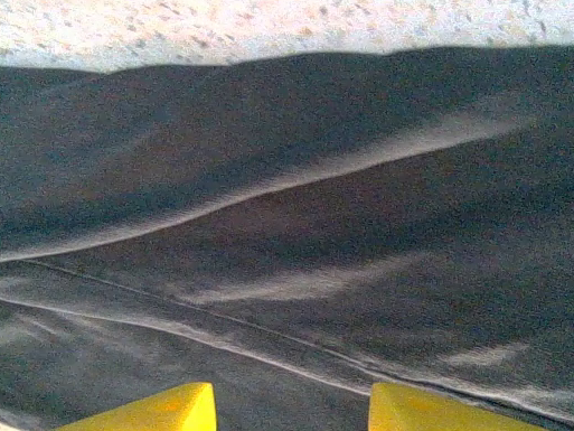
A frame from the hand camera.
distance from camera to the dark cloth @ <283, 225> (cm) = 16.2
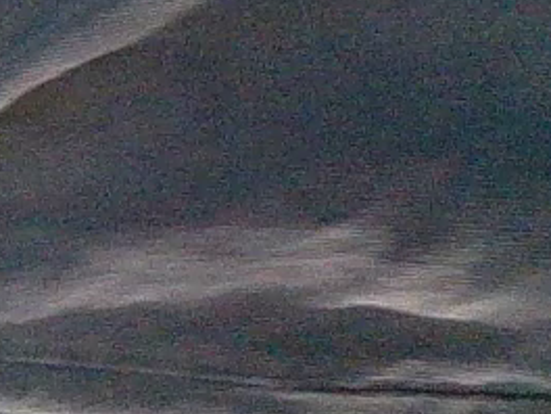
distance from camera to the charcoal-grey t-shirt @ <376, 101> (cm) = 16.6
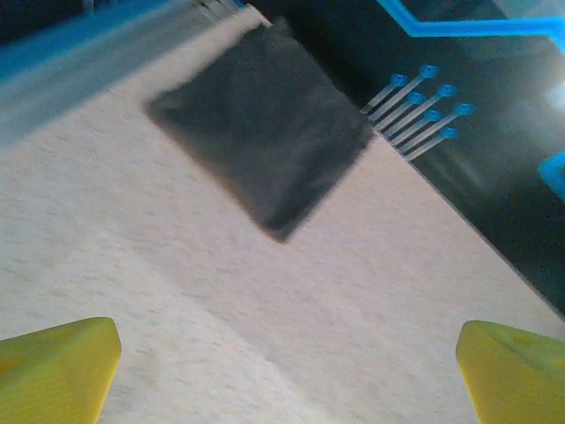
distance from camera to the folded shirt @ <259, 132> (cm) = 40.8
